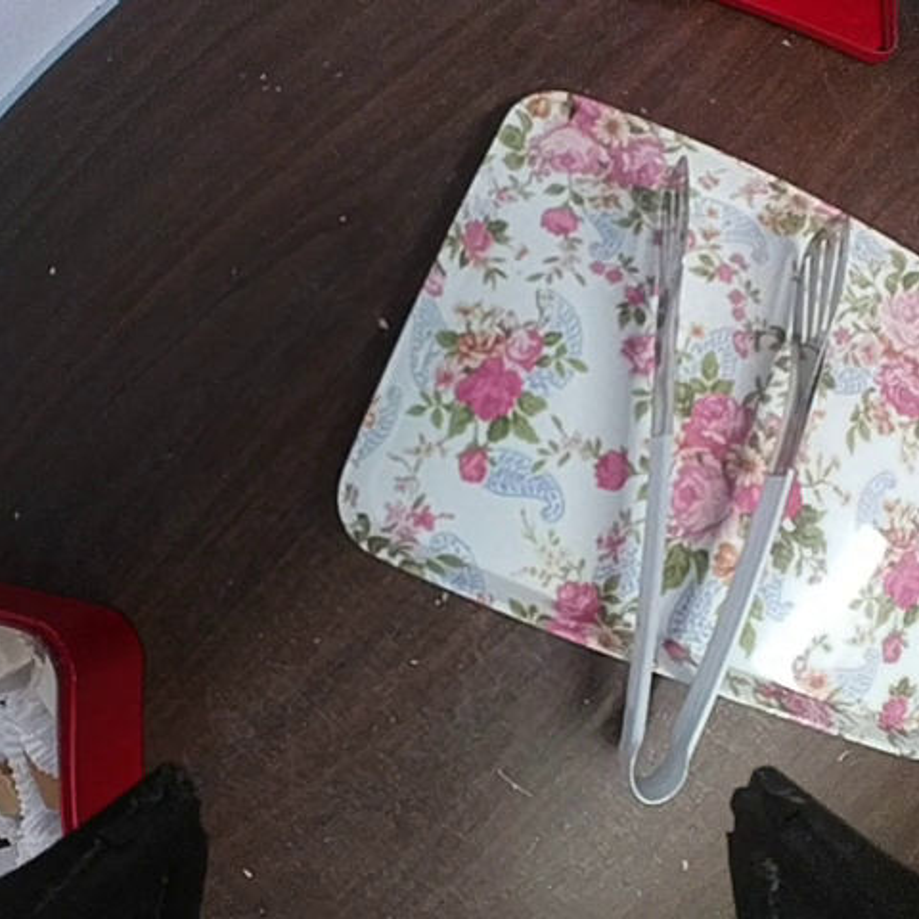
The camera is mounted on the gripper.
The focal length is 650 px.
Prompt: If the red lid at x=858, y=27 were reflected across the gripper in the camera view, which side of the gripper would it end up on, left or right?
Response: Left

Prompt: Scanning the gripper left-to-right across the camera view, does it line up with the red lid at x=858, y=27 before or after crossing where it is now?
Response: After

